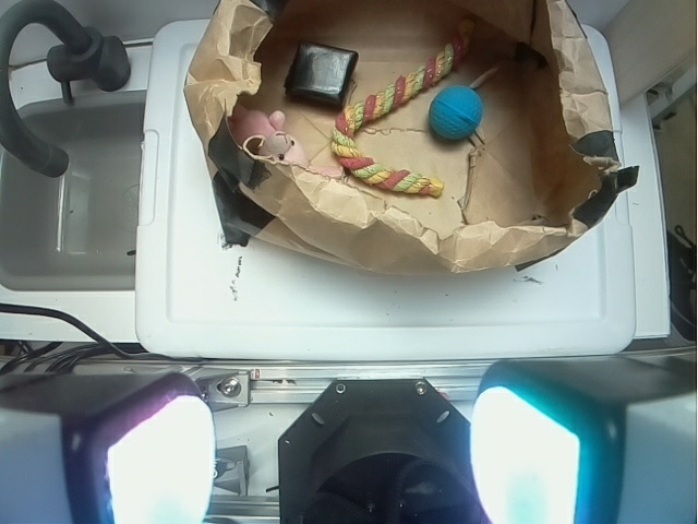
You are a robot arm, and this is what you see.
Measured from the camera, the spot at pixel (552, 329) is 28.2 centimetres away.
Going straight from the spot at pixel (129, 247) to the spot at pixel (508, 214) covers 32.0 centimetres.
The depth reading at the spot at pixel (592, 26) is 30.4 centimetres.
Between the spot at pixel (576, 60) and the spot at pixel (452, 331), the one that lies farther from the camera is the spot at pixel (452, 331).
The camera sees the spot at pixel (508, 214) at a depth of 29.0 centimetres.
